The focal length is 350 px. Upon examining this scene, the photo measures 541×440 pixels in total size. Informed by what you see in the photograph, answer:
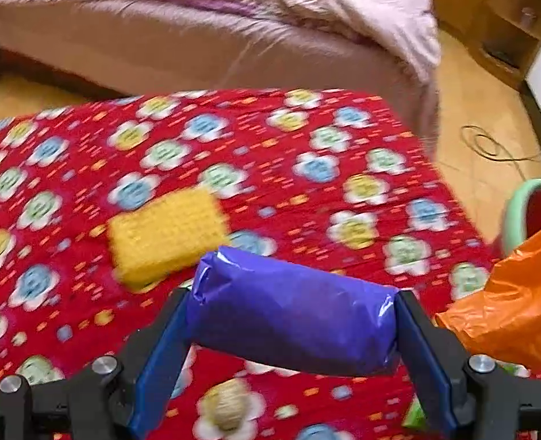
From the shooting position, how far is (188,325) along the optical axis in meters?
0.105

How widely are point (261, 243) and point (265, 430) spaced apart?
0.430ft

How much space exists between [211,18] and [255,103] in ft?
2.078

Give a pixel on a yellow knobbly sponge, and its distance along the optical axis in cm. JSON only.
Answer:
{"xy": [166, 239], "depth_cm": 23.5}

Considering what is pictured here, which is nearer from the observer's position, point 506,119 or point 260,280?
point 260,280

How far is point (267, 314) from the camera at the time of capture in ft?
0.329

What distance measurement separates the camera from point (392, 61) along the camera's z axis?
74.0 cm

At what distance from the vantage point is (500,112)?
1653 millimetres

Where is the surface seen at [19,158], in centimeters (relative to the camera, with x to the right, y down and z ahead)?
(-25.0, -5.7, 28.3)

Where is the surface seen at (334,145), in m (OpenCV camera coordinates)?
(0.063, -0.074, 0.339)

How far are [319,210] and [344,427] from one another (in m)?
0.167

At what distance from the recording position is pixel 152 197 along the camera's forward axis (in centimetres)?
27.2

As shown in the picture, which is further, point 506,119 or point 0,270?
point 506,119

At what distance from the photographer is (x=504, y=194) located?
47.13 inches

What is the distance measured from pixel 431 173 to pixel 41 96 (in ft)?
5.076

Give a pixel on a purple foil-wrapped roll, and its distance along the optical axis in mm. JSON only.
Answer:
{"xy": [295, 317], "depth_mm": 101}

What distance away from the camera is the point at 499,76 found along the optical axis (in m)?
1.971

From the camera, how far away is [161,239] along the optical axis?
234 millimetres

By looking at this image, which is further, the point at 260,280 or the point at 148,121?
the point at 148,121
